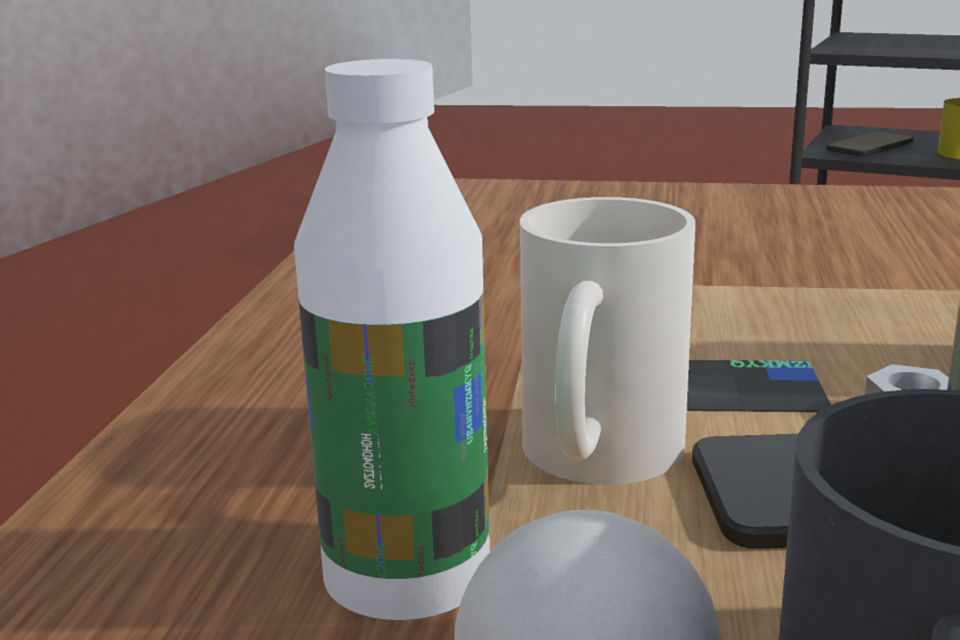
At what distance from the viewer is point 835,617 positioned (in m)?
0.235

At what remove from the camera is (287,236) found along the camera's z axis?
305.4 cm

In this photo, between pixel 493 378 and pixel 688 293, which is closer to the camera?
pixel 688 293

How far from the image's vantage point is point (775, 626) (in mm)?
339

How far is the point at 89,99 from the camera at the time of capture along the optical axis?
313.6 cm

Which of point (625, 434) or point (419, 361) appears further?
point (625, 434)

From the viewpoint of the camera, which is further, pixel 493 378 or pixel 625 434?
pixel 493 378

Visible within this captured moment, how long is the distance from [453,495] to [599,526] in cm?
7.7

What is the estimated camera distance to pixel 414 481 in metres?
0.330

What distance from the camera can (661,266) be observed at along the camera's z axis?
1.297 ft

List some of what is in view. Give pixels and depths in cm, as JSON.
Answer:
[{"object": "bottle", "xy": [393, 352], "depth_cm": 31.4}, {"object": "card", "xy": [754, 386], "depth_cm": 49.9}]

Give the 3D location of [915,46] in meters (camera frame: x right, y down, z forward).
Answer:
(0.657, -0.412, 1.681)

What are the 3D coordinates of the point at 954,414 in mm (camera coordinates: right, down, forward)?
(118, 23, 276)

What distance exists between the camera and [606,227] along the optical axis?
45.0cm

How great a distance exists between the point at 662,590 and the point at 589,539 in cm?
2.1

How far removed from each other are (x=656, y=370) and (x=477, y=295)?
108mm

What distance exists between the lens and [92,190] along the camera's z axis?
125.72 inches

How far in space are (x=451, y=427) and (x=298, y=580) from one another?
85 mm
